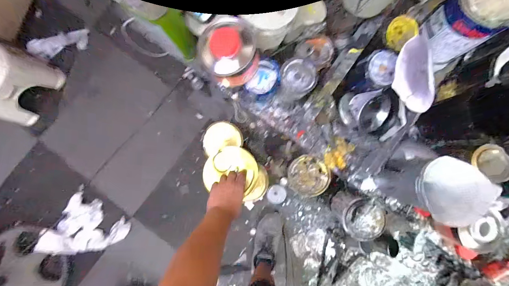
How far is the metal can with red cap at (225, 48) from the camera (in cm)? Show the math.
Edge pixels: (228, 16), (228, 87)
Real span ≈ 12.5 cm
Span in pixels = 87 - 16 = 71 px
Focal length ≈ 220 px
Depth = focal length * real span / span in pixels = 220 * 12.5 / 71 = 38.7 cm
